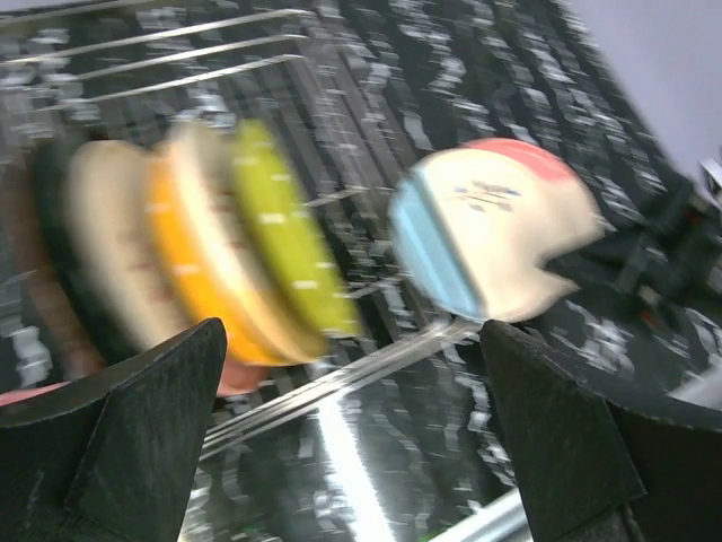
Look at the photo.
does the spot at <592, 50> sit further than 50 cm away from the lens yes
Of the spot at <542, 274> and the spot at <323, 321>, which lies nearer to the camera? spot at <323, 321>
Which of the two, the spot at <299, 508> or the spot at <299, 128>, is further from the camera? spot at <299, 128>
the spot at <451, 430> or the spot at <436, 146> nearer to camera spot at <451, 430>
